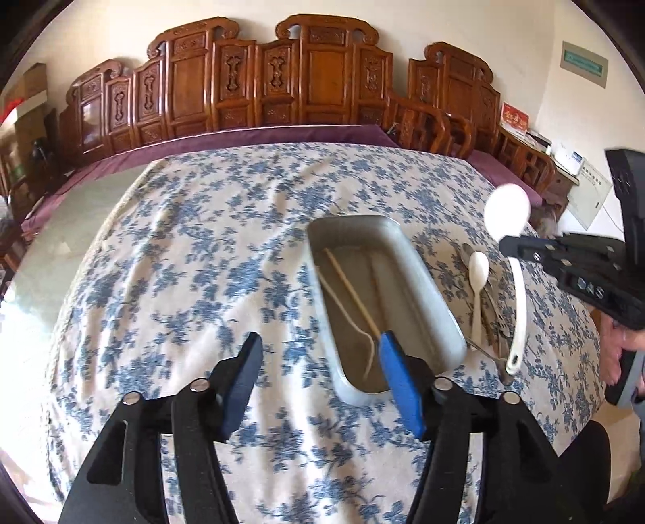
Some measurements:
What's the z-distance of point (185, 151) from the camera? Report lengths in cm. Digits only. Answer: 84.3
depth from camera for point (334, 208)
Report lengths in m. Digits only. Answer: 0.403
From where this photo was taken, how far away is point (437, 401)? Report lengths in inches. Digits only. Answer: 2.7
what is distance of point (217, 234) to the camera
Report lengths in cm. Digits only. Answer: 34.6
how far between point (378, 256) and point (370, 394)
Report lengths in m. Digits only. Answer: 0.208
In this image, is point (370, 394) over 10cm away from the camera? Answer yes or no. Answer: yes
